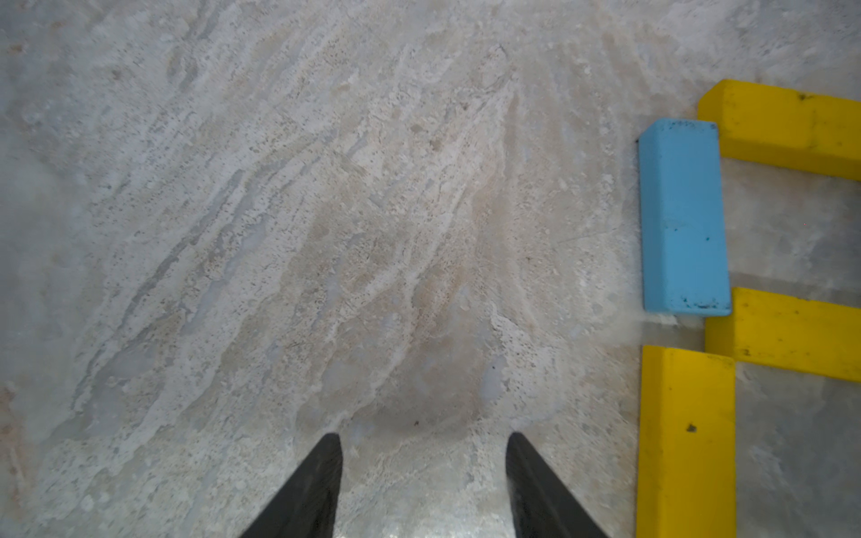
Operator: Does the yellow block at (686,473) lie closer than 8 cm to the tips of the claw? Return a boolean.
Robot: false
Operator: Looking at this frame, how far are the fingertips from the yellow bar at (781,331), in centimetres? A rough figure will do.
Robot: 16
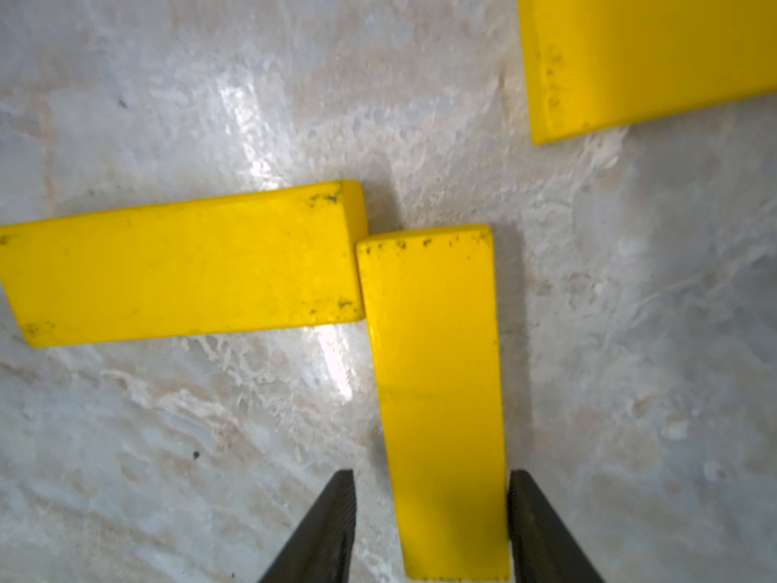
Operator: Does the yellow bar at (635,48) lie closer than 8 cm to the tips of the claw? Return a boolean.
Robot: false
Operator: Looking at this frame, how far are the fingertips from the yellow block at (244,262), in centimetres? A rough figure will do.
Robot: 7
